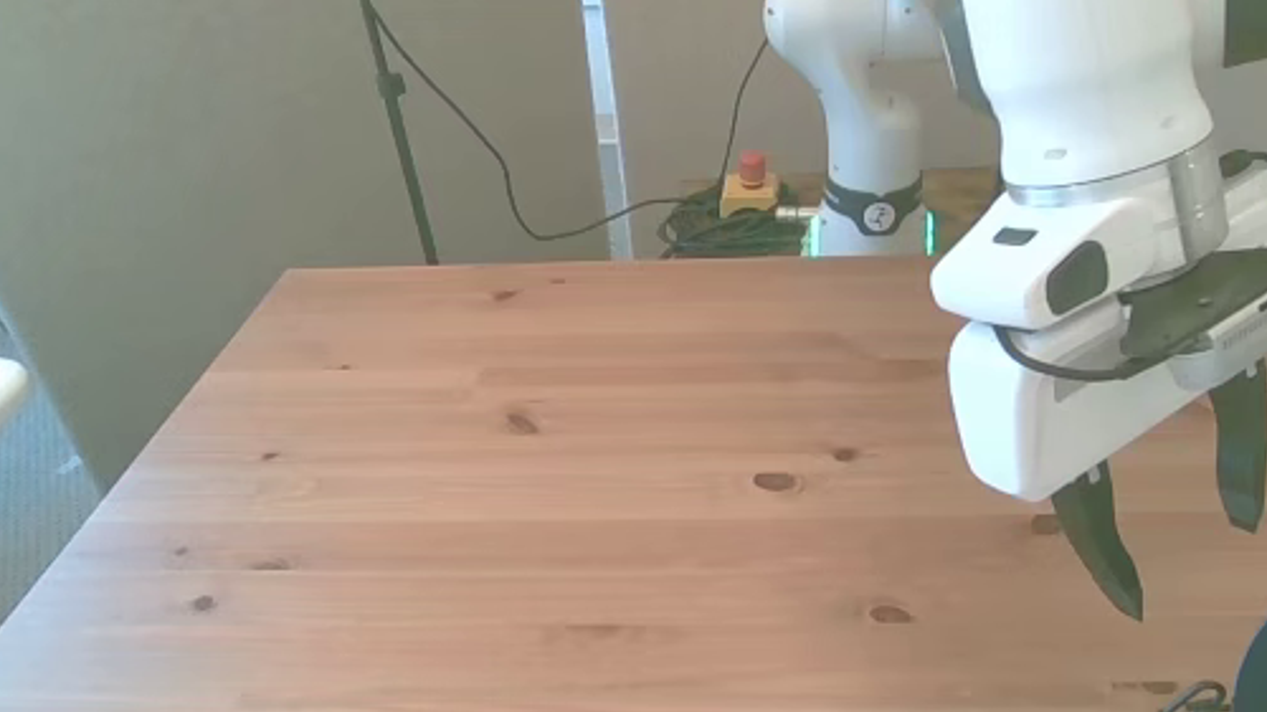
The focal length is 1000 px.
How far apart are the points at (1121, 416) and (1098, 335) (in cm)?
4.0
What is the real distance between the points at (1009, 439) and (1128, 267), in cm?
8.5
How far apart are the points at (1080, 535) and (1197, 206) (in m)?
0.17
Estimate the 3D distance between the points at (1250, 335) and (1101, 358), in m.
0.09
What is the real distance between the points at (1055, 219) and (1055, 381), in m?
0.07
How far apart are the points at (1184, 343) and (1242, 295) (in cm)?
4.1
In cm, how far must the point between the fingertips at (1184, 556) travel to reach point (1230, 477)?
4.7
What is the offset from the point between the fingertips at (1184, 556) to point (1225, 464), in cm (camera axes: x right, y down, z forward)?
2.3, -4.6, 0.5
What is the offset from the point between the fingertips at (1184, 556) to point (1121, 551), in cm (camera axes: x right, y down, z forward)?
-4.6, -1.1, -3.6
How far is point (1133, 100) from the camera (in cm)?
39.3
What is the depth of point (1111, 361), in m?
0.44
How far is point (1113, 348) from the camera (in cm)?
44.0
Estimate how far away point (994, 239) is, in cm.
43.0
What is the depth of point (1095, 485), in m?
0.46
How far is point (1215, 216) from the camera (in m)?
0.42
